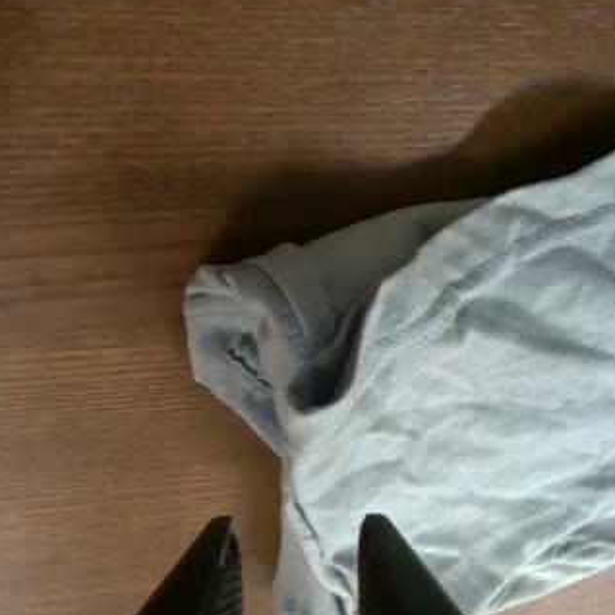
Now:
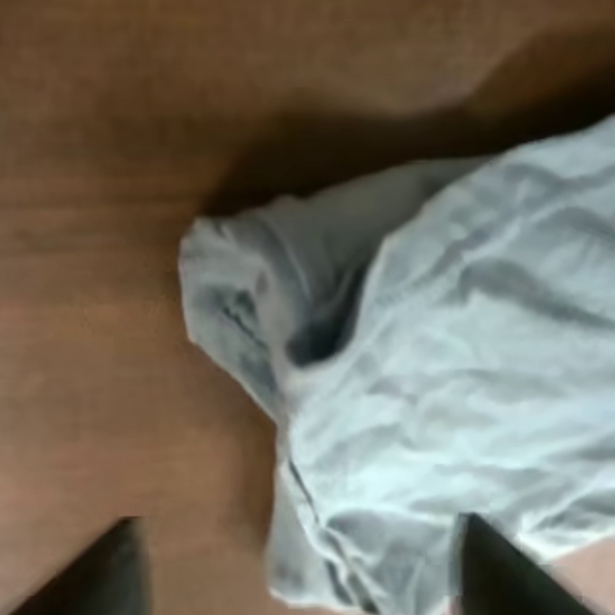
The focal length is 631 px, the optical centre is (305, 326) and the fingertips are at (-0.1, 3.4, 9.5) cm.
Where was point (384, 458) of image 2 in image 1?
[387, 492]
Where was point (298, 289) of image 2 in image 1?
[299, 333]
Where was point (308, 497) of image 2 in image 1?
[314, 534]
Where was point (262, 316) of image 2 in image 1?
[264, 358]
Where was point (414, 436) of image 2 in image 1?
[417, 470]
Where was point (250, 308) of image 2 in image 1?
[254, 350]
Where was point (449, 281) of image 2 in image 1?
[445, 320]
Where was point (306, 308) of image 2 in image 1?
[307, 352]
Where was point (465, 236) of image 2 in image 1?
[459, 277]
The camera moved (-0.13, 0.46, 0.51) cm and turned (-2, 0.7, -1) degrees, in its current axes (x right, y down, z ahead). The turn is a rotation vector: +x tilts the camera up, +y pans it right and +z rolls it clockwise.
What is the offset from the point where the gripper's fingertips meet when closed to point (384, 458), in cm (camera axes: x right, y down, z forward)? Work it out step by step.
In image 1: (387, 492)
Lens distortion: small
Without the rotation = (387, 492) rotated by (2, -0.7, 1) degrees = (376, 470)
Parallax in y = 470 − 458 = 12 px
Pixels from centre = 470 − 326 = 144 px
Depth = (focal length × move down − pixels from centre × move ahead) ÷ parallax = (631 × 0.46 − 144 × 0.51) ÷ 12 = (290.26 − 73.44) ÷ 12 = 216.82 ÷ 12 = 18.1 cm
Right of the camera = (x − centre x) × depth ÷ focal length = (384 − 305) × 18.1 ÷ 631 = 2.3 cm
Down from the camera = (y − centre y) × depth ÷ focal length = (458 − 326) × 18.1 ÷ 631 = 3.8 cm
Offset = (right, down, depth) − fingertips = (2.3, 3.8, 18.1) − (-0.1, 3.4, 9.5) = (2.4, 0.4, 8.6) cm
Between the fingers? no
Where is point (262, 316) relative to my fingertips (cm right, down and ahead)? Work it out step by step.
In image 1: (264, 358)
Lens distortion: small
Without the rotation = (264, 358) rotated by (2, -0.7, 1) degrees = (256, 335)
Parallax in y = 335 − 316 = 19 px
Pixels from centre = 335 − 326 = 9 px
Depth = (focal length × move down − pixels from centre × move ahead) ÷ parallax = (631 × 0.46 − 9 × 0.51) ÷ 19 = (290.26 − 4.59) ÷ 19 = 285.67 ÷ 19 = 15.0 cm
Right of the camera = (x − centre x) × depth ÷ focal length = (262 − 305) × 15.0 ÷ 631 = -1.0 cm
Down from the camera = (y − centre y) × depth ÷ focal length = (316 − 326) × 15.0 ÷ 631 = -0.2 cm
Offset = (right, down, depth) − fingertips = (-1.0, -0.2, 15.0) − (-0.1, 3.4, 9.5) = (-0.9, -3.6, 5.5) cm
Between the fingers? no
